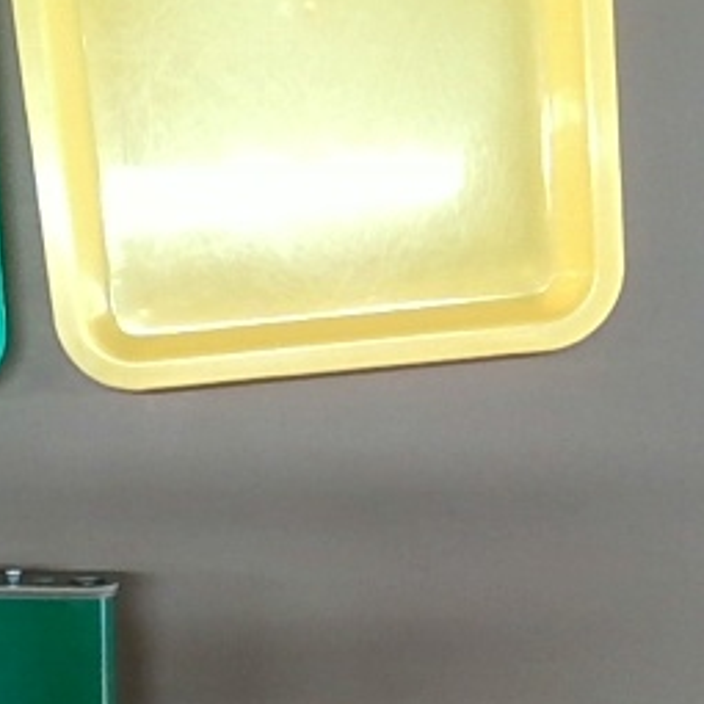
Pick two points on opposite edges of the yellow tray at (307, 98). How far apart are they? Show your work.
Physical size ~ 27.5 cm
Edges: (28, 115), (618, 87)
Apparent size = sqrt((618 - 28)**2 + (115 - 87)**2) = 591 px
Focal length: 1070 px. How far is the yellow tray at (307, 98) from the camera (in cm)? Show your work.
Distance from the camera = focal length * physical size / apparent size = 1070 * 27.5 / 591 = 49.8 cm
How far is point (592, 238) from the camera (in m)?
0.508
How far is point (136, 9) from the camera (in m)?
0.496
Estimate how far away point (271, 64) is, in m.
0.501
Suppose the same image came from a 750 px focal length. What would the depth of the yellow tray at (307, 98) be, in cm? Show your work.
Distance from the camera = focal length * physical size / apparent size = 750 * 27.5 / 591 = 34.9 cm
